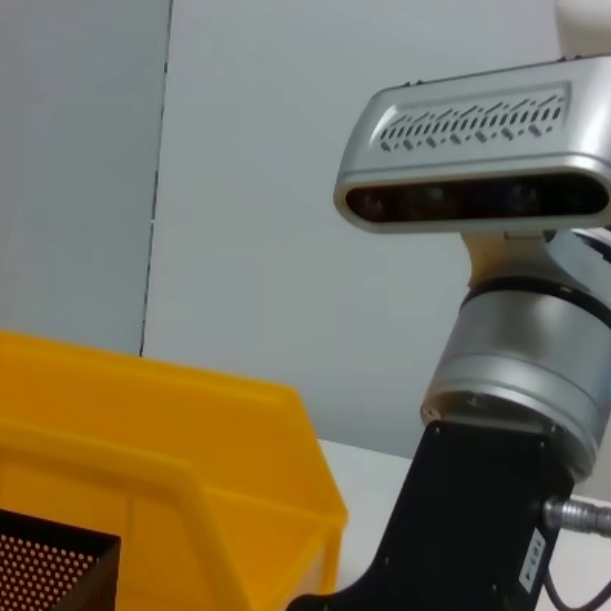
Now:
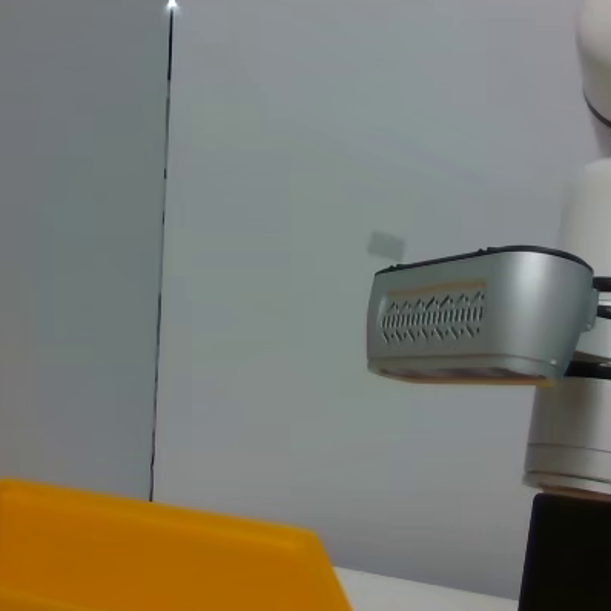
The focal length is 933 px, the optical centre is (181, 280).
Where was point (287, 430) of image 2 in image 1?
[276, 309]
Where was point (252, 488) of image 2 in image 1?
[239, 364]
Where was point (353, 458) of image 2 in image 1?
[339, 338]
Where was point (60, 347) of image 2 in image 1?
[57, 214]
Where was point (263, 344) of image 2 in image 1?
[257, 225]
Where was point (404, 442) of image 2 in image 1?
[389, 325]
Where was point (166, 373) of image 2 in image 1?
[161, 250]
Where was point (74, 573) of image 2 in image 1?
[65, 420]
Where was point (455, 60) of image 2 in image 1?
out of view
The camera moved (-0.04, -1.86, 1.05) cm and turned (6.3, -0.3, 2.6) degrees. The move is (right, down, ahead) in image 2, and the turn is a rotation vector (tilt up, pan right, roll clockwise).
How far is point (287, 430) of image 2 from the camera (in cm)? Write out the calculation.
In image 1: (276, 309)
Lens distortion: small
With the camera's turn undone = (276, 309) rotated by (-6.3, 0.3, -2.6) degrees = (285, 408)
Parallax in y = 408 - 430 = -22 px
Pixels from centre = 408 - 280 = 128 px
Depth = (focal length × move down - pixels from centre × move ahead) / parallax = (933 × (-1.86) - 128 × 1.05) / (-22) = (-1735.38 - 134.4) / (-22) = -1869.78 / (-22) = 85.0 cm
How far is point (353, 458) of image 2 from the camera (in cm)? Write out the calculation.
In image 1: (339, 338)
Lens distortion: small
With the camera's turn undone = (339, 338) rotated by (-6.3, 0.3, -2.6) degrees = (351, 435)
Parallax in y = 435 - 458 = -23 px
Pixels from centre = 435 - 280 = 155 px
Depth = (focal length × move down - pixels from centre × move ahead) / parallax = (933 × (-1.86) - 155 × 1.05) / (-23) = (-1735.38 - 162.75) / (-23) = -1898.13 / (-23) = 82.5 cm
